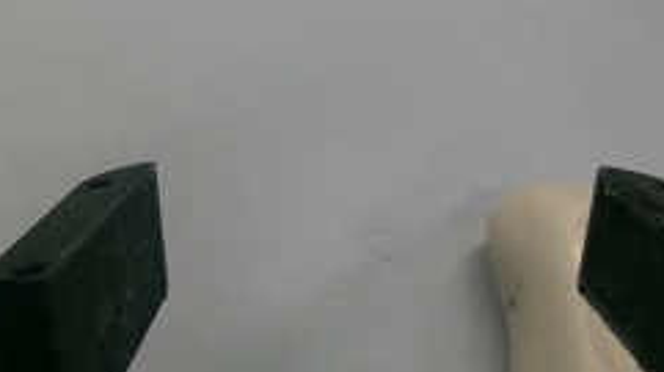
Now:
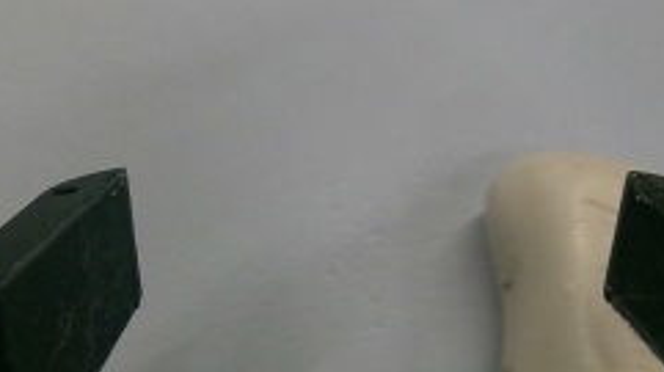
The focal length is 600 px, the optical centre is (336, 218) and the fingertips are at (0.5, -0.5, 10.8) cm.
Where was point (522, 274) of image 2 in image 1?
[524, 290]
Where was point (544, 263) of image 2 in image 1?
[544, 278]
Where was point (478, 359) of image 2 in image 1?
out of view
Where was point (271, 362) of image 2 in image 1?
out of view
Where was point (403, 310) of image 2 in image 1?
[415, 331]
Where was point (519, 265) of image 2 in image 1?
[521, 283]
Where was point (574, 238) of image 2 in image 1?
[571, 255]
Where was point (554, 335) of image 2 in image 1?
[559, 342]
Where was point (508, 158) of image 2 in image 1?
[504, 192]
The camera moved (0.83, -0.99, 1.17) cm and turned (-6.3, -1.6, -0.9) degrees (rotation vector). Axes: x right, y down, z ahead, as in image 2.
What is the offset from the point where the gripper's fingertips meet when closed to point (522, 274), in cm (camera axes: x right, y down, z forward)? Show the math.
Same point in image 1: (524, 290)
Lens distortion: small
With the camera's turn undone = (524, 290) rotated by (6.3, 1.6, 0.9) degrees = (540, 227)
Parallax in y = 227 - 274 = -47 px
Pixels from centre = 227 - 218 = 9 px
Depth = (focal length * move down - pixels from centre * move ahead) / parallax = (600 * (-0.99) - 9 * 1.17) / (-47) = (-594 - 10.53) / (-47) = -604.53 / (-47) = 12.9 cm
Right of the camera = (x - centre x) * depth / focal length = (522 - 336) * 12.9 / 600 = 4.0 cm
Down from the camera = (y - centre y) * depth / focal length = (274 - 218) * 12.9 / 600 = 1.2 cm
Offset = (right, down, depth) - fingertips = (4.0, 1.2, 12.9) - (0.5, -0.5, 10.8) = (3.5, 1.7, 2.1) cm
If I closed now, would that point be between the fingertips? no
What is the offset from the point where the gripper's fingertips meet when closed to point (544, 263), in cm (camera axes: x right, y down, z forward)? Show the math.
Same point in image 1: (544, 278)
Lens distortion: small
With the camera's turn undone = (544, 278) rotated by (6.3, 1.6, 0.9) degrees = (561, 215)
Parallax in y = 215 - 263 = -48 px
Pixels from centre = 215 - 218 = -3 px
Depth = (focal length * move down - pixels from centre * move ahead) / parallax = (600 * (-0.99) - (-3) * 1.17) / (-48) = (-594 - (-3.51)) / (-48) = -590.49 / (-48) = 12.3 cm
Right of the camera = (x - centre x) * depth / focal length = (544 - 336) * 12.3 / 600 = 4.3 cm
Down from the camera = (y - centre y) * depth / focal length = (263 - 218) * 12.3 / 600 = 0.9 cm
Offset = (right, down, depth) - fingertips = (4.3, 0.9, 12.3) - (0.5, -0.5, 10.8) = (3.8, 1.4, 1.5) cm
If I closed now, would that point be between the fingertips? maybe
